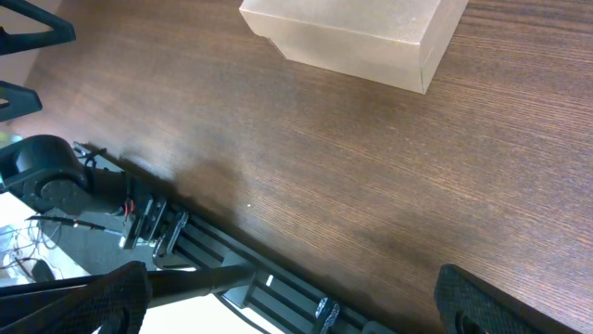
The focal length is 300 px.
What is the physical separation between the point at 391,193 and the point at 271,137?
169 mm

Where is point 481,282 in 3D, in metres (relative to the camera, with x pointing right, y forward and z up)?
(0.049, 0.077, -0.030)

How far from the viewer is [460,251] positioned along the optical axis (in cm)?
28.1

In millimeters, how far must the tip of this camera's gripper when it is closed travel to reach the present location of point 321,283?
257

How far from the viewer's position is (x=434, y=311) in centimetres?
28.0

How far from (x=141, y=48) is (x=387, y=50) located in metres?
0.498

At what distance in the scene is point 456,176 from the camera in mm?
295

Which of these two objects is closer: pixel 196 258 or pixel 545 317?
pixel 545 317

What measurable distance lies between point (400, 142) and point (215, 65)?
0.311m

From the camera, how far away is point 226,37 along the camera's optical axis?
18.71 inches

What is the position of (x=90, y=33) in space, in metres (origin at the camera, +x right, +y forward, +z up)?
(-0.458, 0.671, 0.298)

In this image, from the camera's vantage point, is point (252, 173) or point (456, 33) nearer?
point (456, 33)

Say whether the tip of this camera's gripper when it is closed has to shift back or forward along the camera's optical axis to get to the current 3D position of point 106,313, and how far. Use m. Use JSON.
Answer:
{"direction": "back", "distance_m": 0.021}

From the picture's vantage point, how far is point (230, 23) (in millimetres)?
479

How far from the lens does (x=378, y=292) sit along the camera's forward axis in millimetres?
304

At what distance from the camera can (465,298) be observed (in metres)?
0.079

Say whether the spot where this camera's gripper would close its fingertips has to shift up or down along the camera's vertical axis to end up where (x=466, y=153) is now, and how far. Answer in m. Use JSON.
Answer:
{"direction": "up", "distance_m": 0.047}

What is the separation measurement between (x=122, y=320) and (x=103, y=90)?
645 mm

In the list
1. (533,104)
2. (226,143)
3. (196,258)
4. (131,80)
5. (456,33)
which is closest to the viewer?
(533,104)

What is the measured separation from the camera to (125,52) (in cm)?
59.1

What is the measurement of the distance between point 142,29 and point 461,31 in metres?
0.559

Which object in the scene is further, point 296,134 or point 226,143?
point 226,143

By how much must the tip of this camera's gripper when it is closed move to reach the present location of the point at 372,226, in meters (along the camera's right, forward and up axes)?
(0.084, 0.225, -0.030)

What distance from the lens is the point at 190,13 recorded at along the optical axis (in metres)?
0.528

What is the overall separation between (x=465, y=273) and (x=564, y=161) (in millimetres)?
261

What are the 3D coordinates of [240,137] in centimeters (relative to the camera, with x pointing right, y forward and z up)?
(-7.5, 42.2, 4.0)

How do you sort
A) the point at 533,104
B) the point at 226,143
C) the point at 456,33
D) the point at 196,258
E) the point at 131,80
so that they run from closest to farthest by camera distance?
the point at 533,104
the point at 456,33
the point at 196,258
the point at 226,143
the point at 131,80
